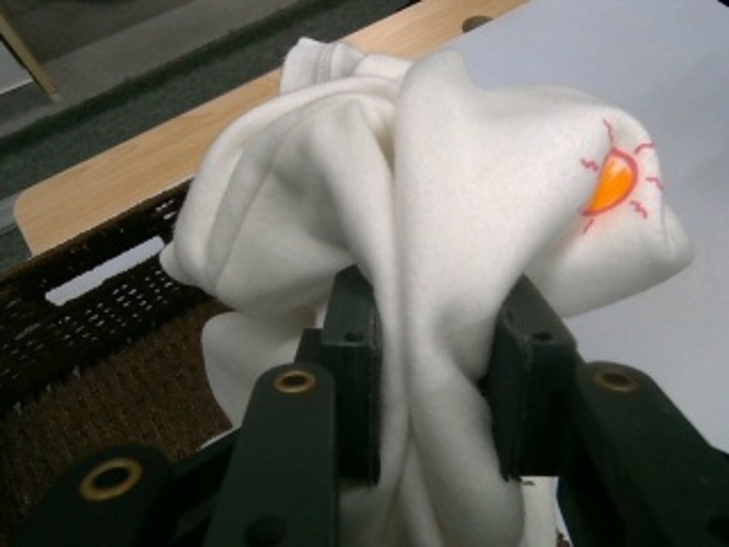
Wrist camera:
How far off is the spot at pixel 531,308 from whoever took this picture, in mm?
84
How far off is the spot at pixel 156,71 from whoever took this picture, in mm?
1393
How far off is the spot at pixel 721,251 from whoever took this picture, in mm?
432
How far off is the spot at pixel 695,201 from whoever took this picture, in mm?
457
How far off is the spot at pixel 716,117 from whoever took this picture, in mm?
505
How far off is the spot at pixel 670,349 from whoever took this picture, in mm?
392
